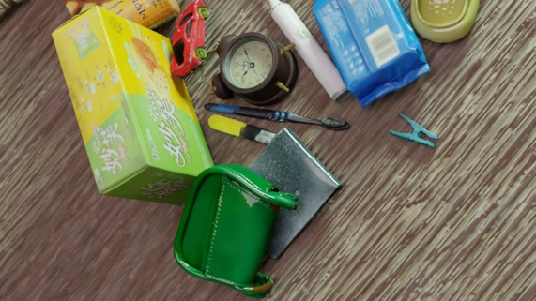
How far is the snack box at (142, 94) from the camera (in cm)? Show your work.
Endpoints: (99, 6), (165, 203)
Actual size ≈ 24.1 cm
Apparent size = √((165 - 99)² + (203 - 6)²) = 208 px
Focal length ≈ 860 px
Depth = focal length · actual size / apparent size = 860 · 24.1 / 208 = 99.6 cm
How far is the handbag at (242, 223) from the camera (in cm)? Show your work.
Endpoints: (251, 169), (215, 282)
Actual size ≈ 13.1 cm
Apparent size = √((251 - 215)² + (282 - 169)²) = 119 px
Depth = focal length · actual size / apparent size = 860 · 13.1 / 119 = 94.7 cm
